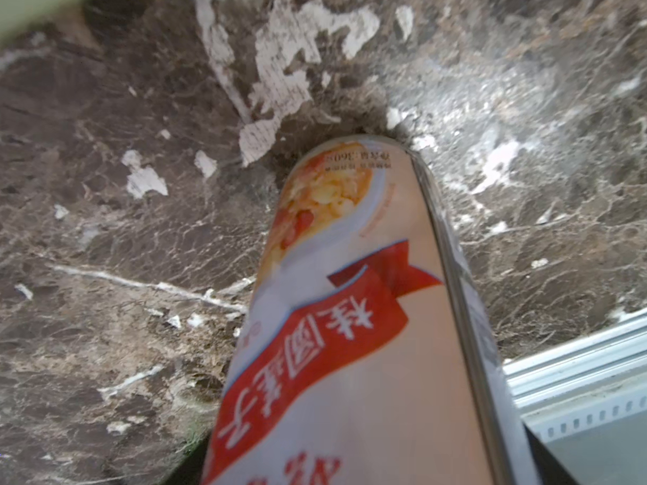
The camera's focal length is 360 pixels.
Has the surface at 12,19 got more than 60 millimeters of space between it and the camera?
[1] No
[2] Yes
[2]
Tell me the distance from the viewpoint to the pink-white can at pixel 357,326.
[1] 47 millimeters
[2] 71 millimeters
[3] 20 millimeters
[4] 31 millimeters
[2]
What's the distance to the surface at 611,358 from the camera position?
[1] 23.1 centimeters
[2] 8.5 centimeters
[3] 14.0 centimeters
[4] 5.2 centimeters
[1]
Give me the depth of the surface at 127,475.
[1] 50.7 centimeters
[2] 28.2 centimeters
[2]
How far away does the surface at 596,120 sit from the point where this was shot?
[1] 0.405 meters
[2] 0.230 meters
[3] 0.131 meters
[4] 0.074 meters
[3]
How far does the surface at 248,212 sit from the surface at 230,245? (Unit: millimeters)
18 millimeters
